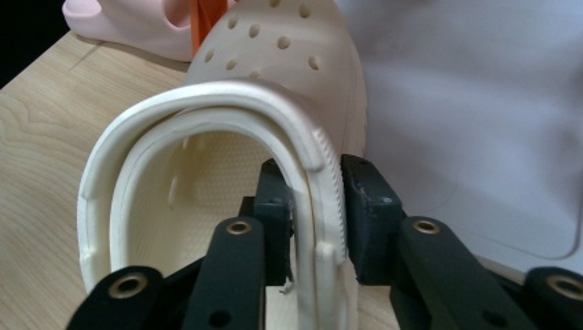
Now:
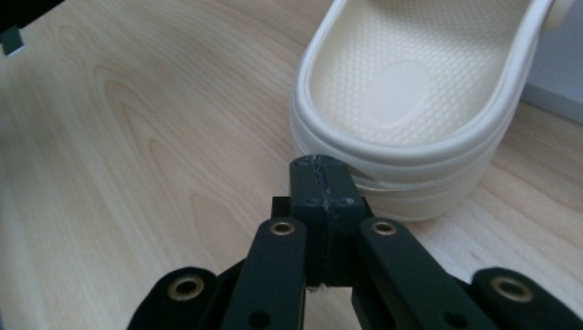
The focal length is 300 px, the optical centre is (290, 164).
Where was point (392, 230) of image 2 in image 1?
on the gripper
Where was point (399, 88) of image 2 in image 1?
hidden
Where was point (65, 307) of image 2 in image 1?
out of view
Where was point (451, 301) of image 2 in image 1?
on the gripper
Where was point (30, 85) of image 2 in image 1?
out of view
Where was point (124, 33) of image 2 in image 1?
out of view
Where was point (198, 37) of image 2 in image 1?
[57, 195]
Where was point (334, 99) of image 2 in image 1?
hidden
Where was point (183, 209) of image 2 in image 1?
out of view
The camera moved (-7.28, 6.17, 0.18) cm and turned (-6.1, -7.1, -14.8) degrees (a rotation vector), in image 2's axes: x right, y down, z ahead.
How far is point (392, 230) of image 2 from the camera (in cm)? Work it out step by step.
Same point in image 1: it moves with the camera, so can't triangulate
Estimated depth ≈ 7.2 cm
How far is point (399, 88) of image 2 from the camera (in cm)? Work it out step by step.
Same point in image 1: hidden, so can't triangulate
Estimated depth ≈ 12.3 cm
